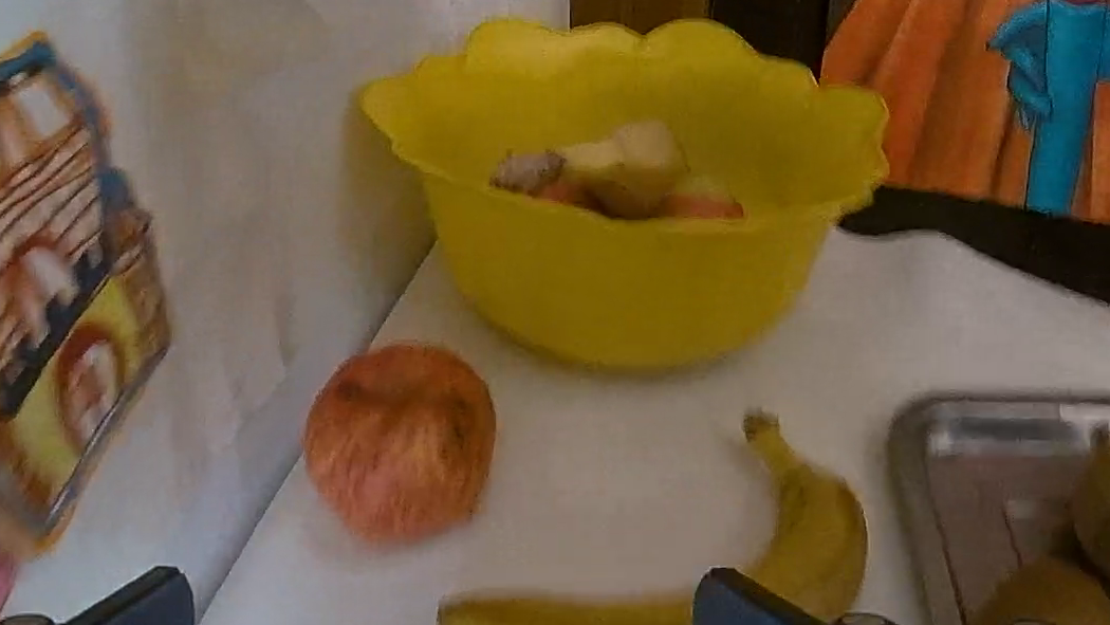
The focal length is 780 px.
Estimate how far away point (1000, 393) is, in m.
0.27
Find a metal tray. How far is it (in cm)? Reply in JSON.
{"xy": [981, 470], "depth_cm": 26.0}
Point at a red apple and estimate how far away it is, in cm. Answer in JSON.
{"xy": [400, 432], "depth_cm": 23.1}
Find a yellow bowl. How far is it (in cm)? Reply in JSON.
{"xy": [588, 288], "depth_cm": 26.2}
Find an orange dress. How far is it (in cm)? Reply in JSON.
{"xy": [928, 11], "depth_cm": 49.7}
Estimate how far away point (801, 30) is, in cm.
53.9
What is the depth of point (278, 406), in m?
0.28
